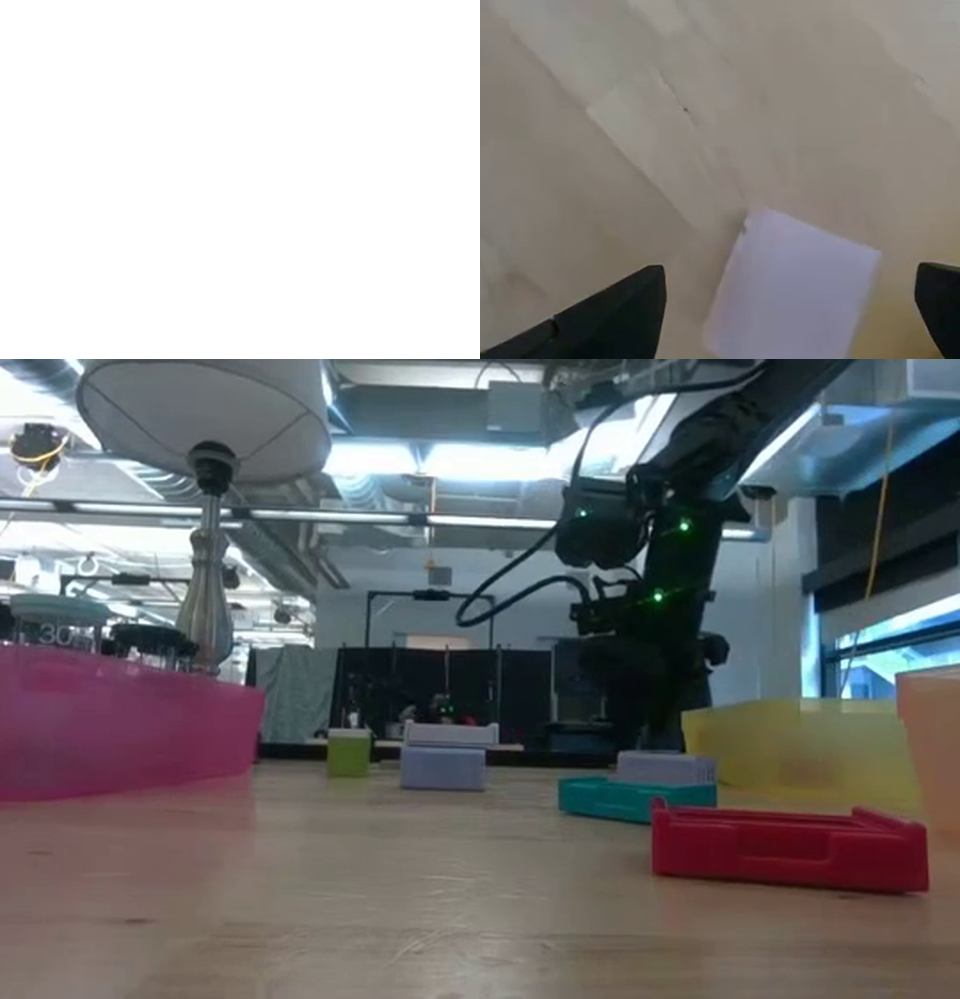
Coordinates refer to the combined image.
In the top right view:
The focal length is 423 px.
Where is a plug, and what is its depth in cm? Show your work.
Pixel: (791, 298)
Edge pixels: (717, 293), (852, 343)
Apparent size = sqrt((852 - 717)^2 + (343 - 293)^2) = 144 px
Real size ≈ 5.2 cm
Depth = focal length * real size / apparent size = 423 * 5.2 / 144 = 15.3 cm
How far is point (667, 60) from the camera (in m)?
0.136
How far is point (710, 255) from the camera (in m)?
0.140
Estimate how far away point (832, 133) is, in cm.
14.8
